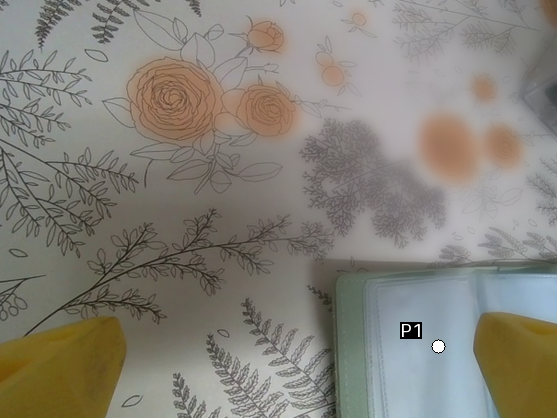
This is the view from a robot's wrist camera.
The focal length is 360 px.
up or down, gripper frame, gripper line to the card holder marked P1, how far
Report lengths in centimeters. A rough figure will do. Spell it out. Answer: down: seven centimetres
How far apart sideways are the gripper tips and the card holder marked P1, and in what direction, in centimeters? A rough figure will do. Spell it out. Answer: right: seven centimetres
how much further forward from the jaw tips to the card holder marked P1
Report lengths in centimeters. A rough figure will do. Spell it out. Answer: five centimetres
